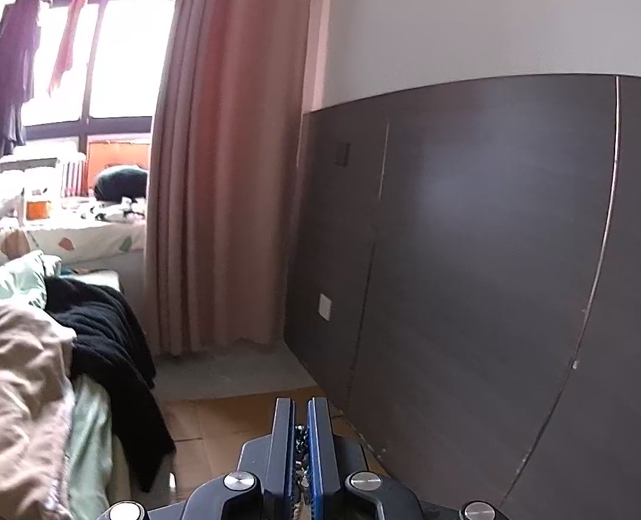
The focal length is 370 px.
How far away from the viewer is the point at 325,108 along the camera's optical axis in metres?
1.466

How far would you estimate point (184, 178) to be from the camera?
1413mm

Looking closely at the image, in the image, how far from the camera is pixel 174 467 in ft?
3.140

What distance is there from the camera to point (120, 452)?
0.707 m

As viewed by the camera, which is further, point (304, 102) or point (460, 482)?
point (304, 102)

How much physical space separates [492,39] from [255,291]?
1.392 metres

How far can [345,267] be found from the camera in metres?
1.333

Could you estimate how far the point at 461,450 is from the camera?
0.777 meters

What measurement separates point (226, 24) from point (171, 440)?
65.22 inches

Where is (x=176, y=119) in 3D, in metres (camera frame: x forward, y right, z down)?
(1.319, -0.558, -0.576)

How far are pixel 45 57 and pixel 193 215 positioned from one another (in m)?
1.527

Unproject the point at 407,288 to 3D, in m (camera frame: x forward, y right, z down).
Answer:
(1.020, 0.244, 0.076)

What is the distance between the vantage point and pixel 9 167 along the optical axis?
1.237m

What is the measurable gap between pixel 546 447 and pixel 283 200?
1.384m

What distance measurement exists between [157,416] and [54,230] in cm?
100.7

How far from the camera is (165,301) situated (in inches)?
58.51

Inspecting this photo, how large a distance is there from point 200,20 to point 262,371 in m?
1.576

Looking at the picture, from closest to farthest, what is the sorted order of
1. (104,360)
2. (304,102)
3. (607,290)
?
1. (607,290)
2. (104,360)
3. (304,102)

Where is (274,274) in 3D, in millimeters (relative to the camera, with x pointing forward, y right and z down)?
(1690, -210, 68)

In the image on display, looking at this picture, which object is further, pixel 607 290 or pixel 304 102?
pixel 304 102

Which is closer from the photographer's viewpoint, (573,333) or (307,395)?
(573,333)

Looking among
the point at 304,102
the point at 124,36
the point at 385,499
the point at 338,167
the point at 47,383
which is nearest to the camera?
the point at 385,499

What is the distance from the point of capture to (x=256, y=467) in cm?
7.9
